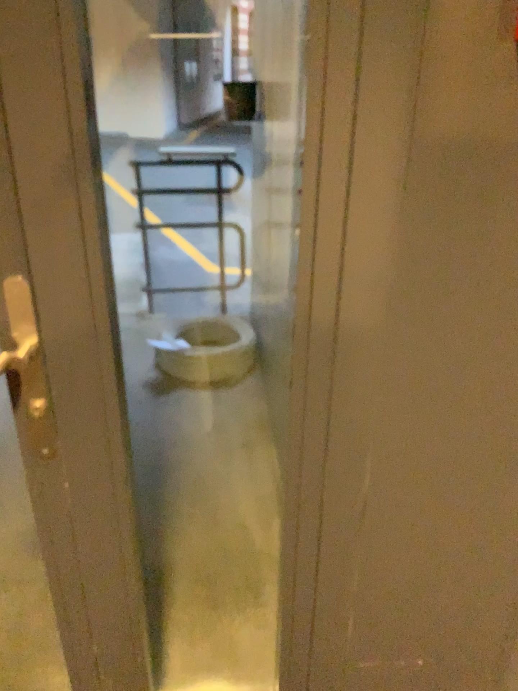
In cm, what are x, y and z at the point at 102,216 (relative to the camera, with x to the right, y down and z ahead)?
(-20, -16, 76)

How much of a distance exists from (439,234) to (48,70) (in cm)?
51

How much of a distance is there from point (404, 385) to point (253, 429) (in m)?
1.62

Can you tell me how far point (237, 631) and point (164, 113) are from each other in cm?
143

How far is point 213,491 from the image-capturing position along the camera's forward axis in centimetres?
211

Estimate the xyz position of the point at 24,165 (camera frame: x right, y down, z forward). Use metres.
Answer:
(-0.28, -0.21, 0.70)

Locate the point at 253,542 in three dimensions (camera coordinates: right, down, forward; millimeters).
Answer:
(-14, 666, 1897)

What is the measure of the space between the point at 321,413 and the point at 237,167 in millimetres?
1119

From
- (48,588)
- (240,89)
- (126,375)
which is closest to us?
(48,588)

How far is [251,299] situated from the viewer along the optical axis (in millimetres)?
2605

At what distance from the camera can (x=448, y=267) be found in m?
0.79

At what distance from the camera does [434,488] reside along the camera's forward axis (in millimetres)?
962

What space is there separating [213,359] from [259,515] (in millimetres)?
626

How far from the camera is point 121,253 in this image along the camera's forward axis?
2117 millimetres

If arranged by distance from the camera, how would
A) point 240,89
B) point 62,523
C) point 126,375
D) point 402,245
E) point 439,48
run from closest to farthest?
point 439,48
point 402,245
point 62,523
point 240,89
point 126,375

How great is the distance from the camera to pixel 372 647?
1.13 m

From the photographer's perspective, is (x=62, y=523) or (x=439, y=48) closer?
(x=439, y=48)

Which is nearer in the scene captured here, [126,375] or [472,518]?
[472,518]

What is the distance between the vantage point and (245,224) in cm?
225

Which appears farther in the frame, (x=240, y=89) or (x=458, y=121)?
(x=240, y=89)

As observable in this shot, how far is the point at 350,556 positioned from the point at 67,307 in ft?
2.11

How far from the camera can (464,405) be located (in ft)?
2.92

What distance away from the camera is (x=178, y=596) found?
67.0 inches
